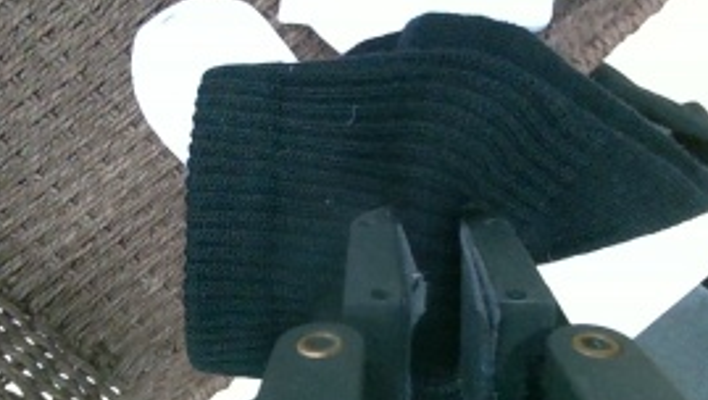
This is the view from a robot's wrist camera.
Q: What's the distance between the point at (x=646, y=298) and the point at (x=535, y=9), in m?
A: 0.196m
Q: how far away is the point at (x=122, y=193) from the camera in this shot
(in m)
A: 0.316m
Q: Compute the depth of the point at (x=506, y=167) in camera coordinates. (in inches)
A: 5.0in
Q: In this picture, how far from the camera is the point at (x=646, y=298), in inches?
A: 14.1in
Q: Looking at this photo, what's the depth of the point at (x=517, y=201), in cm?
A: 13.1cm
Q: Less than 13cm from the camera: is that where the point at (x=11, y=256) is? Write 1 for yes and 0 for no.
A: 0
